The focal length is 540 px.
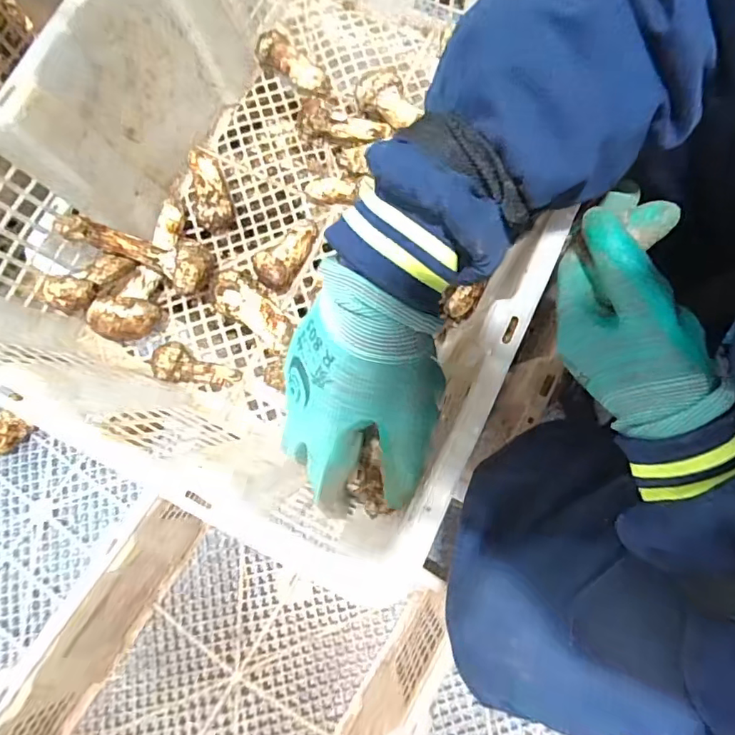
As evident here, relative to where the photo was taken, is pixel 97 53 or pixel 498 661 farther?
pixel 97 53

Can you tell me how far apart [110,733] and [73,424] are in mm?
595

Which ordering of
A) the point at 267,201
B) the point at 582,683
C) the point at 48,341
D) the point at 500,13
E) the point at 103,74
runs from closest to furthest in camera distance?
1. the point at 500,13
2. the point at 582,683
3. the point at 103,74
4. the point at 48,341
5. the point at 267,201

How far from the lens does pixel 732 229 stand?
35.4 cm

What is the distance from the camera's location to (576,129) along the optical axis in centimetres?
21.7

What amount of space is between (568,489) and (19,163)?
1.347 feet

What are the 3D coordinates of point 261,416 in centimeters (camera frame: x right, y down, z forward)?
(-8.6, 3.7, 45.6)

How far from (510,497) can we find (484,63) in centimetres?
24.3

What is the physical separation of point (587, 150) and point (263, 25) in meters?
0.414

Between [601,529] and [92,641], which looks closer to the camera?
[601,529]

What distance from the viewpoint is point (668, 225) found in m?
0.305

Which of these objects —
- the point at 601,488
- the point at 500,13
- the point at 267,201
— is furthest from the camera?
the point at 267,201

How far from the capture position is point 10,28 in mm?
399

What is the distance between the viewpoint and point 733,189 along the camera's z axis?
33.6cm

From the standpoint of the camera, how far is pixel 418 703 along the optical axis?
563mm

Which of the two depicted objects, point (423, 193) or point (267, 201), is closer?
point (423, 193)

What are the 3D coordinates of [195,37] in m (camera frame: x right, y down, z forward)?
(-0.143, -0.278, 0.429)

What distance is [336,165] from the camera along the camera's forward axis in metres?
0.484

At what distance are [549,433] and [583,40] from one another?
0.253 meters

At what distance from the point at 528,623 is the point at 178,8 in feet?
1.599

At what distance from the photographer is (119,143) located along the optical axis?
41.3 cm

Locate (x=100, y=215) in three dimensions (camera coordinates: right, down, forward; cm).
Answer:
(-21.1, -12.3, 42.5)

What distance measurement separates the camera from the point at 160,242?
1.505 ft
